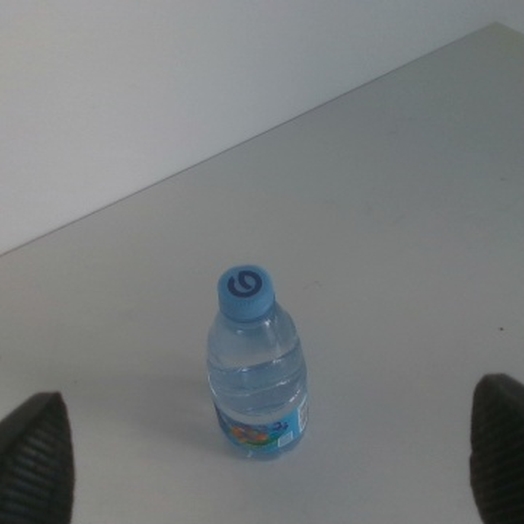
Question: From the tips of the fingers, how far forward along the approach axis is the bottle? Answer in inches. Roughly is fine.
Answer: Still 10 in.

